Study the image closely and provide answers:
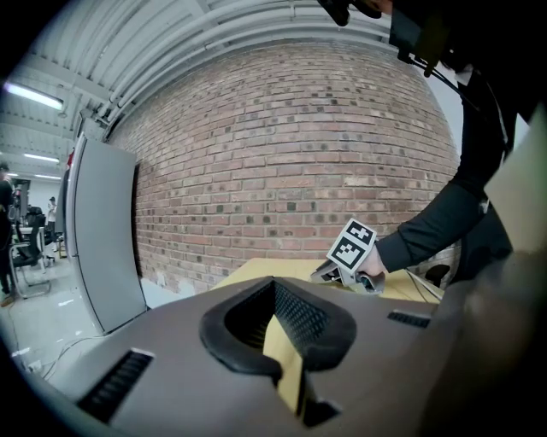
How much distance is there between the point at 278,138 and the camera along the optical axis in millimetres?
614

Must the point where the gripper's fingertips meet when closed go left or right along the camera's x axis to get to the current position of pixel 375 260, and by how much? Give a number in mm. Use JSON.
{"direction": "right", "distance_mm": 202}

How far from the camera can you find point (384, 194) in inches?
20.43

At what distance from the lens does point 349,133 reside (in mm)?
546

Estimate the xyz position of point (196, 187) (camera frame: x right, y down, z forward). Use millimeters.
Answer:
(-463, -175, 709)

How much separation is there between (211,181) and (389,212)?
962 mm

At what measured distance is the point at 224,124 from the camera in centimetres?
67.5

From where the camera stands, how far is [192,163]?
28.19 inches

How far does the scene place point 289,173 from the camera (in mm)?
607

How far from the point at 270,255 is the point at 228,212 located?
31.2 cm

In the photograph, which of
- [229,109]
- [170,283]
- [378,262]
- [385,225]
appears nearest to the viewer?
[378,262]

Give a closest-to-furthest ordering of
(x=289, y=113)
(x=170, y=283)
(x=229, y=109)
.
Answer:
(x=289, y=113) < (x=229, y=109) < (x=170, y=283)

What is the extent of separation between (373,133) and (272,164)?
1.923 feet

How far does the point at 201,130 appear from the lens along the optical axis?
709 millimetres

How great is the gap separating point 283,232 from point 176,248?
729 mm

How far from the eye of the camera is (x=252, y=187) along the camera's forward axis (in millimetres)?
641

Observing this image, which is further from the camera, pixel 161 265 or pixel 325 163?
pixel 161 265

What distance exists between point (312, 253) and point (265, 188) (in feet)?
1.290

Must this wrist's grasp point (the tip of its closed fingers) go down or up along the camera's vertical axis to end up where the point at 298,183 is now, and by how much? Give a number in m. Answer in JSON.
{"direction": "up", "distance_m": 0.208}

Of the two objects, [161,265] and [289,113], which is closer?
[289,113]

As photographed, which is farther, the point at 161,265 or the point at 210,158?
the point at 161,265

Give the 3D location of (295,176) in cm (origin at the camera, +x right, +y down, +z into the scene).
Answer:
(10.9, -19.3, 60.2)

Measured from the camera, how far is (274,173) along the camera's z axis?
61.9 centimetres

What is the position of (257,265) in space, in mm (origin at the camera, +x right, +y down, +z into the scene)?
(-62, 210, 521)

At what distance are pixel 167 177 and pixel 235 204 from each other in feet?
2.027

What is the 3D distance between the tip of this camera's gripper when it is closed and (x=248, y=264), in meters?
0.473

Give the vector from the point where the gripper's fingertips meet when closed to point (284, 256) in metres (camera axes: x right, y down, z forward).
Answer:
(0.049, 0.144, 0.504)
